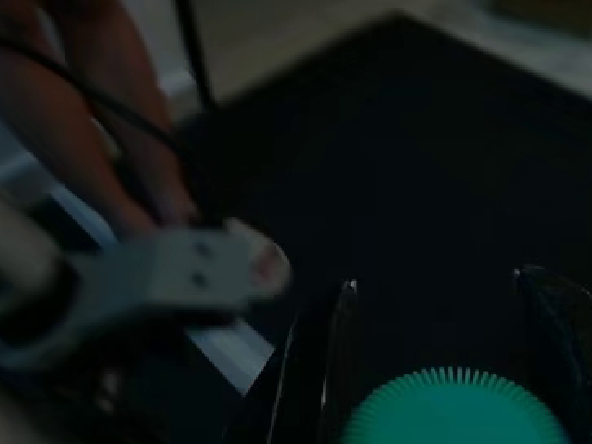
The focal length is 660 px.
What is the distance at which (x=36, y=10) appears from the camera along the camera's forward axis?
0.881 meters

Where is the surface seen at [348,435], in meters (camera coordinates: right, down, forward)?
(0.006, 0.025, 0.078)

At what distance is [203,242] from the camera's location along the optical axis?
319 mm

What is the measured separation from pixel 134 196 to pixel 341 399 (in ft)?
2.896

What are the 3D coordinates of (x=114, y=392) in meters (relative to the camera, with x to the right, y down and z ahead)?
(-0.083, 0.078, 0.322)

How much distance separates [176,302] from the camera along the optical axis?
29.9 centimetres

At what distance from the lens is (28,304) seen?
287 millimetres

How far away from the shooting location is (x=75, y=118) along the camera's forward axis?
895 mm

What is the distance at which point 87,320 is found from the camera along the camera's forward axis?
0.297 meters

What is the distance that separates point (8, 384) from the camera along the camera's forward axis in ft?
1.038

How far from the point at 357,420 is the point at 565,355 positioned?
28 mm

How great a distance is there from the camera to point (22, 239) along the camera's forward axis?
0.951 feet

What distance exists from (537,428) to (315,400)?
26mm

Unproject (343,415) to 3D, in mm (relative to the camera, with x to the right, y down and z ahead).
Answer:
(6, 24, 82)

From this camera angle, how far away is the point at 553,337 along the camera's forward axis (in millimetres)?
85

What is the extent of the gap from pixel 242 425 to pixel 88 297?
9.35 inches
